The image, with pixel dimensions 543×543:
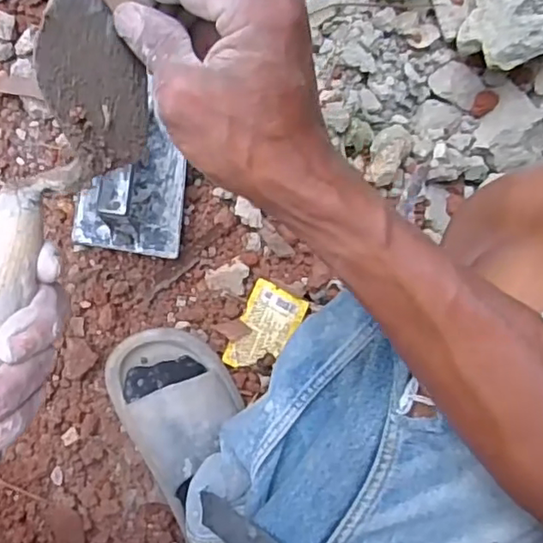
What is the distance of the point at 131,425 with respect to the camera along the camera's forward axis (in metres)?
0.601

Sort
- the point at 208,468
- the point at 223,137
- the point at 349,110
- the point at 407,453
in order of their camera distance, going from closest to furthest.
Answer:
the point at 223,137 → the point at 407,453 → the point at 208,468 → the point at 349,110

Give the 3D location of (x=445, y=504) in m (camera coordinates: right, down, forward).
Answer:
(0.109, 0.147, 0.395)

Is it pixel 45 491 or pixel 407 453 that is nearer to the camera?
pixel 407 453

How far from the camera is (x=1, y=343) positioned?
26.3cm

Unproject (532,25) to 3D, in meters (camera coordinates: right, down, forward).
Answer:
(0.239, -0.228, 0.554)

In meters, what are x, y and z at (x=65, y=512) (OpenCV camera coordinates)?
(-0.208, 0.241, 0.602)

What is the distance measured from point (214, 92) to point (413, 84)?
445 millimetres

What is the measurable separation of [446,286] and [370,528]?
194 millimetres

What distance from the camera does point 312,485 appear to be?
1.430 feet

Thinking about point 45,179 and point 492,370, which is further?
point 492,370

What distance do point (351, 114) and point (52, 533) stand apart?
1.727 feet

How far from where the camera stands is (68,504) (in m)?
0.608

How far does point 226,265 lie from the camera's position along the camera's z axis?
639mm

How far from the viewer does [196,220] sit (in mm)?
637

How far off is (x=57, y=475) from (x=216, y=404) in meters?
0.181

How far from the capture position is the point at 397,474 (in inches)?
15.71

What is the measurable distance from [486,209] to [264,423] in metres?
0.238

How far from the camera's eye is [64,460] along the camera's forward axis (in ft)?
2.020

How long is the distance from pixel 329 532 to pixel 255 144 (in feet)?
0.930

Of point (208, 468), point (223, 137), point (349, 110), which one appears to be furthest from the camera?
point (349, 110)

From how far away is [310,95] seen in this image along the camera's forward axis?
0.284 metres

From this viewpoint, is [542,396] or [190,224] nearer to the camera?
[542,396]
